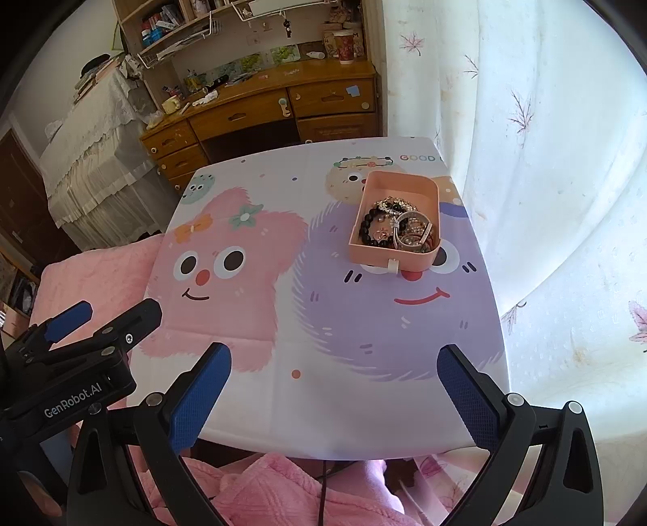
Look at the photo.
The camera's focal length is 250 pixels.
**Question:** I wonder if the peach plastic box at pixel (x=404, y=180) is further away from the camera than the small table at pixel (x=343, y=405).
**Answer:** yes

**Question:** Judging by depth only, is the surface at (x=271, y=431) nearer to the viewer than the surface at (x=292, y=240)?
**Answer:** yes

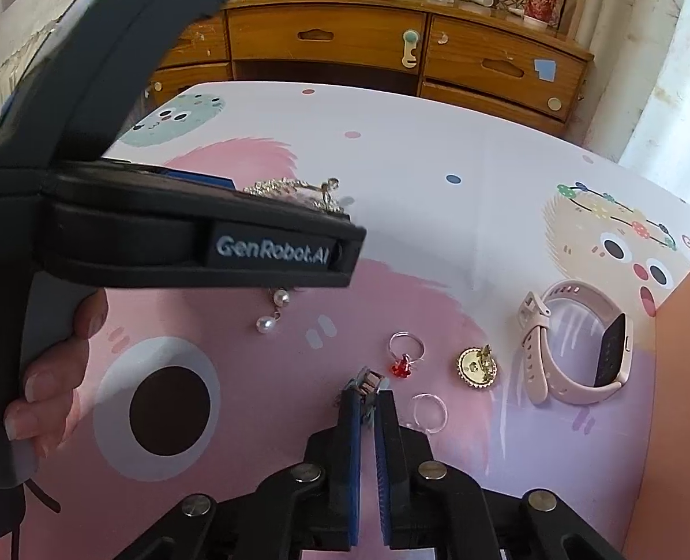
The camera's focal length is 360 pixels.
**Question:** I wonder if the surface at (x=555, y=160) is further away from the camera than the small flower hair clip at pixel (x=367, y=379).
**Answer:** yes

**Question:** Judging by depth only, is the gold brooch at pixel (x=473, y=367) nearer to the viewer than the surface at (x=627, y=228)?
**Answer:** yes

